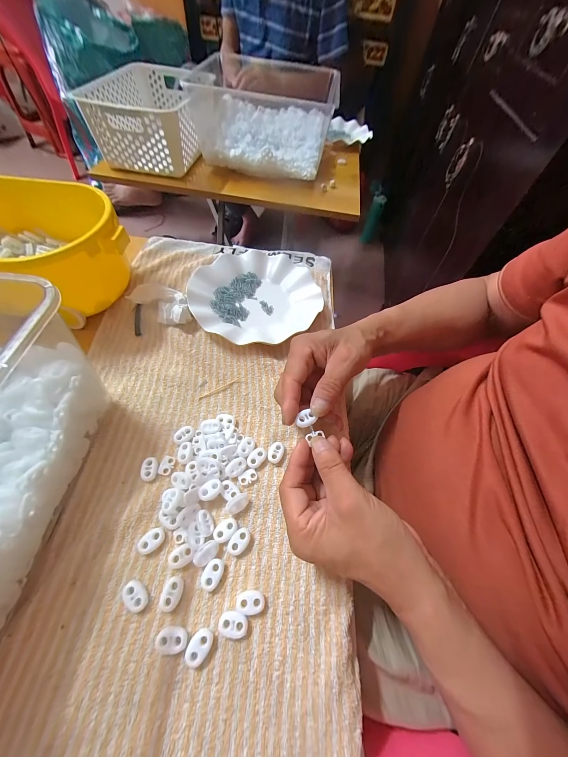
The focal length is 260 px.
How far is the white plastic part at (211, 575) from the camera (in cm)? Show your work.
Edge pixels: (220, 559), (205, 591)
Real size ≈ 2.9 cm
Size in pixels = √((220 - 205)² + (591 - 559)²) = 35 px
Depth = focal length · real size / size in pixels = 260 · 2.9 / 35 = 21.5 cm
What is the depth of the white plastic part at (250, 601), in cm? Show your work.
Edge pixels: (235, 603), (265, 603)
Real size ≈ 2.4 cm
Size in pixels = 265 - 235 = 30 px
Depth = focal length · real size / size in pixels = 260 · 2.4 / 30 = 20.8 cm
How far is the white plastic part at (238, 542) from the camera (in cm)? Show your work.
Edge pixels: (248, 530), (229, 554)
Real size ≈ 2.7 cm
Size in pixels = √((248 - 229)² + (554 - 530)²) = 31 px
Depth = focal length · real size / size in pixels = 260 · 2.7 / 31 = 22.6 cm
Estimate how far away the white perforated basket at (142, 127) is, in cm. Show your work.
Edge pixels: (70, 98), (187, 98)
Real size ≈ 26.7 cm
Size in pixels = 187 - 70 = 117 px
Depth = focal length · real size / size in pixels = 260 · 26.7 / 117 = 59.3 cm
